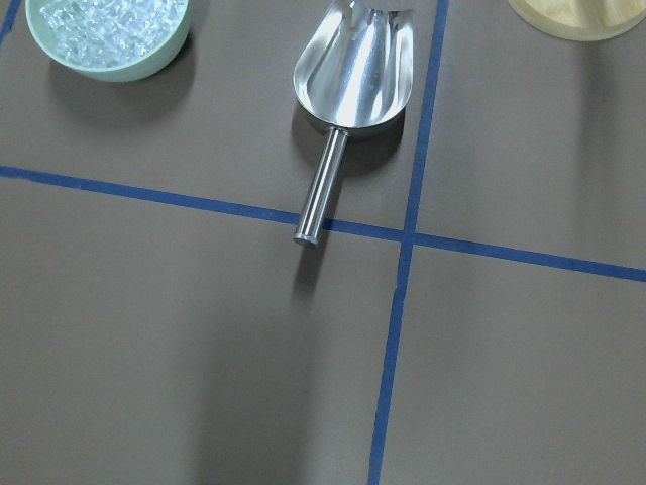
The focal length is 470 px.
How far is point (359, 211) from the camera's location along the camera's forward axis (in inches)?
15.59

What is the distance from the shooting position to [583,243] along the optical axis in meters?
0.385

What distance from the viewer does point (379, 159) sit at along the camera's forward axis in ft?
1.324

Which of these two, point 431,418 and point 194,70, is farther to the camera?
point 194,70

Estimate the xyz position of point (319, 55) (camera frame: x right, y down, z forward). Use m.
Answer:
(-0.004, -0.155, 0.388)

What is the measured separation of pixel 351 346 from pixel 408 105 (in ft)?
0.701

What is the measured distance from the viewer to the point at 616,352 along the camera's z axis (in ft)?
1.210

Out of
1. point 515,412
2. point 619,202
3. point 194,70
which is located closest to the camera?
point 515,412

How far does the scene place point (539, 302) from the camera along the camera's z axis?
14.86 inches

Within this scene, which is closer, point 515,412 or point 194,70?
point 515,412

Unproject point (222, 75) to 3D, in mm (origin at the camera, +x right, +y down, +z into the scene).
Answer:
(-92, -149, 421)

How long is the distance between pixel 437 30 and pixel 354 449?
1.200 ft

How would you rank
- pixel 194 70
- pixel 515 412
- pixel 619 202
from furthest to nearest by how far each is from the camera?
pixel 194 70, pixel 619 202, pixel 515 412

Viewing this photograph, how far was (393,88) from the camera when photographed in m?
0.379

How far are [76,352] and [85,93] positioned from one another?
228mm

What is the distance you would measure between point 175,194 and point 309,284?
140 mm

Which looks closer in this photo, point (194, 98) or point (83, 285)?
point (83, 285)

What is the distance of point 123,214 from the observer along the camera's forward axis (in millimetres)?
402

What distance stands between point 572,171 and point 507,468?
24.7 cm

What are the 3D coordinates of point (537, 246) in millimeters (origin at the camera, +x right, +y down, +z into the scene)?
(176, 4, 386)

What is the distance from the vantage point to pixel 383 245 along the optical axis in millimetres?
390

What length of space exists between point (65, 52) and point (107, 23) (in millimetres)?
43

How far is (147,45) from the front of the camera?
1.277 ft
